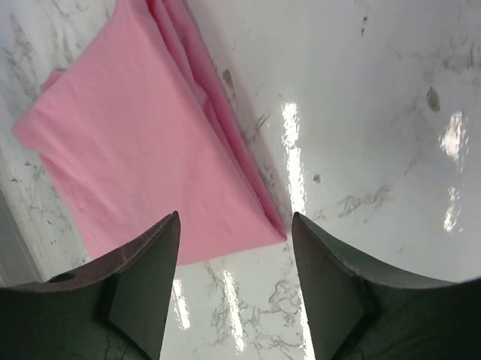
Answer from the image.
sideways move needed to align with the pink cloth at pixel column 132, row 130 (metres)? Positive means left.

0.085

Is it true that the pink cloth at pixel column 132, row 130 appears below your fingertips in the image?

no

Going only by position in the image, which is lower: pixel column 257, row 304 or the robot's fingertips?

pixel column 257, row 304

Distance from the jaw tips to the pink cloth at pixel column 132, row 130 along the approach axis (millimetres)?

108

